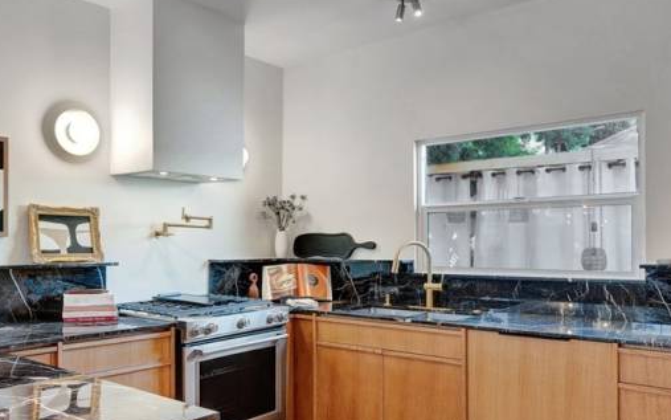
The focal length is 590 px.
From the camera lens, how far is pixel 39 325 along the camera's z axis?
259cm

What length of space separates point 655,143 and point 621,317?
841 mm

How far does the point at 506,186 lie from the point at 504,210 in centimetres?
14

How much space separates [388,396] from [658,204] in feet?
5.19

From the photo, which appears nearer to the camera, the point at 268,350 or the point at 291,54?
the point at 268,350

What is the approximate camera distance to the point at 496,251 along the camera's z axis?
11.6 ft

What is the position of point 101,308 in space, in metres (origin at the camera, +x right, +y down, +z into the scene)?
(-1.12, 0.47, 2.70)

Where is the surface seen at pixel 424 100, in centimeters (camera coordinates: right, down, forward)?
(53, -67, 377)

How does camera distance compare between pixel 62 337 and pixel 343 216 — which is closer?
pixel 62 337

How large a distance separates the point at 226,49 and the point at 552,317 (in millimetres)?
2268

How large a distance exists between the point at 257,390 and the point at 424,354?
0.90 metres

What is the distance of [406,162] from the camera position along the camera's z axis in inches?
150

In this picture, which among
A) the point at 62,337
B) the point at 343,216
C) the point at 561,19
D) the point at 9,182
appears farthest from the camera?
the point at 343,216

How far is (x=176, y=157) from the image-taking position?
3.10 metres

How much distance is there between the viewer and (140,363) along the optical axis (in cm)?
256

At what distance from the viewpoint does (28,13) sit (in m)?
2.83

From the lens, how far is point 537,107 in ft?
11.1

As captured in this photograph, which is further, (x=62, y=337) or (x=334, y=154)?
(x=334, y=154)

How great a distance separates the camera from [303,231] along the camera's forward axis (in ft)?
13.9

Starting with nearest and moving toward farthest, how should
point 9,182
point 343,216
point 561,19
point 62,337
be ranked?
point 62,337
point 9,182
point 561,19
point 343,216

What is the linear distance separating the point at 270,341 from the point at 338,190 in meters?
1.30

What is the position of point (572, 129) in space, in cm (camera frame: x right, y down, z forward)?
(124, -42, 333)

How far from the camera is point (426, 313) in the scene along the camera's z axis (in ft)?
10.9
